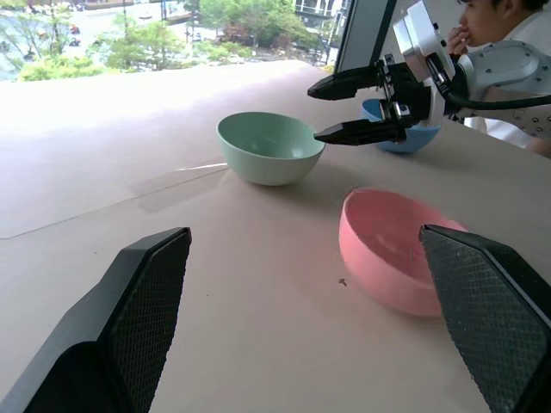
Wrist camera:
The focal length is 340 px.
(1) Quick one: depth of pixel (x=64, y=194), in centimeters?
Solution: 34.7
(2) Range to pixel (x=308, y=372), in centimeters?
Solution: 22.7
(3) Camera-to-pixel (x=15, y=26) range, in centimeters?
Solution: 71.7
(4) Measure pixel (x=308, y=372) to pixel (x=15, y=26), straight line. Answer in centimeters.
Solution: 90.8
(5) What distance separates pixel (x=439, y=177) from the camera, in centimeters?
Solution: 49.8
